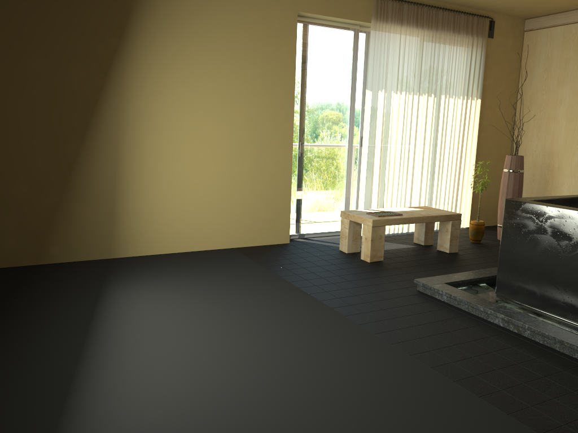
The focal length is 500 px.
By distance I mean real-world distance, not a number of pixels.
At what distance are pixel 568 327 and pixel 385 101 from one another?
3100mm

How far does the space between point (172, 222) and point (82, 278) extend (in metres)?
1.02

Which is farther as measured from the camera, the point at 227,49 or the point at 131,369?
the point at 227,49

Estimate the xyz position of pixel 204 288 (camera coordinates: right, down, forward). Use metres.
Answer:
(-0.62, 0.59, 3.68)

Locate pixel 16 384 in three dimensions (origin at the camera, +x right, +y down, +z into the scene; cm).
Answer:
(-124, 79, 227)

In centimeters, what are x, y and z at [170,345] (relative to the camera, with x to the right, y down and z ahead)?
(-64, 74, 272)

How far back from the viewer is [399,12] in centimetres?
539

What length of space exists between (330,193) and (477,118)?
2178mm

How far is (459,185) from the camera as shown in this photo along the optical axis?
244 inches

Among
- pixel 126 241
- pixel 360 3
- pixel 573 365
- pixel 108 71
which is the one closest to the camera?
pixel 573 365

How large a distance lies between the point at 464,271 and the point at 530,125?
297 cm

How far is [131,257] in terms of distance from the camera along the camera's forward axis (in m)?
4.45

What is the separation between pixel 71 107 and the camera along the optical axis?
408 cm

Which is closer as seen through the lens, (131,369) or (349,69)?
(131,369)

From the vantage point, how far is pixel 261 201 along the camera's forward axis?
5.01m

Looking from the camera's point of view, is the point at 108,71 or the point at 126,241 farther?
the point at 126,241

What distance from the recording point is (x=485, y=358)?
2.70m

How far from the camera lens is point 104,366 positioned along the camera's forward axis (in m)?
2.46

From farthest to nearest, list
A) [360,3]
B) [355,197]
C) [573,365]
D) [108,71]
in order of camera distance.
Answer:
[355,197], [360,3], [108,71], [573,365]

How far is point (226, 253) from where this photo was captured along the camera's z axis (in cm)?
473

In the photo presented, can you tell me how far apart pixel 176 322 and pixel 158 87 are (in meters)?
2.25

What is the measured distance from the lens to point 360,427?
203 centimetres

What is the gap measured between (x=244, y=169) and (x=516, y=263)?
2.57m
